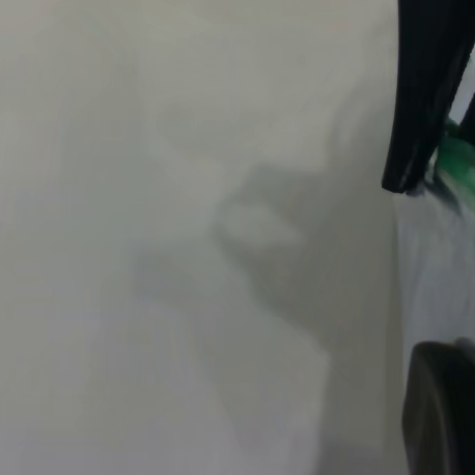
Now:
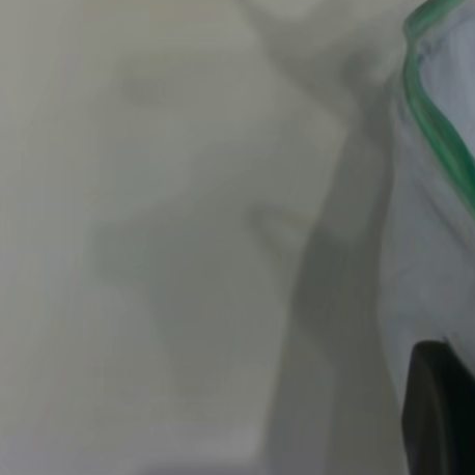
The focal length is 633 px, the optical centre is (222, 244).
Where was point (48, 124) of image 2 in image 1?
[104, 204]
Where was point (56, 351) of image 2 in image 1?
[129, 412]
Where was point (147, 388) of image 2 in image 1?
[215, 441]
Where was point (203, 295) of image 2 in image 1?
[258, 348]
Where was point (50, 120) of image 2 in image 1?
[105, 201]
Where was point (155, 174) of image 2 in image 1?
[203, 240]
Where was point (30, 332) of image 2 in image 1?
[104, 396]
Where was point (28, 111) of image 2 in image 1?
[86, 194]
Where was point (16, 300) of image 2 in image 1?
[89, 367]
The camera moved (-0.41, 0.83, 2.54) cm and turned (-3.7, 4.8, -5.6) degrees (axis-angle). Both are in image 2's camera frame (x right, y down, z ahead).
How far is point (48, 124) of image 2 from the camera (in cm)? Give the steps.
Same point in image 1: (104, 204)
Lens distortion: small
Corrected for the turn = (104, 204) rotated by (3.7, -4.8, 5.6) degrees = (54, 147)
Shift in y = 147 − 124 = 23 px
Pixels from centre = 147 − 244 = -97 px
Depth = (focal length × move down − pixels from centre × move ahead) / shift = (633 × 0.83 − (-97) × 2.54) / 23 = (525.39 − (-246.38)) / 23 = 771.77 / 23 = 33.6 cm
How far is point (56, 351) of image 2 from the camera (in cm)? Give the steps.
Same point in image 1: (129, 412)
Lens distortion: small
Corrected for the turn = (129, 412) rotated by (3.7, -4.8, 5.6) degrees = (62, 359)
Shift in y = 359 − 351 = 8 px, too small to triangulate
Depth ≈ 29.7 cm
